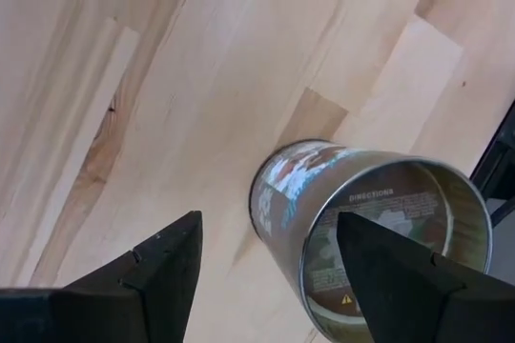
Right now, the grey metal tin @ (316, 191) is 2.1 cm from the gripper tips.
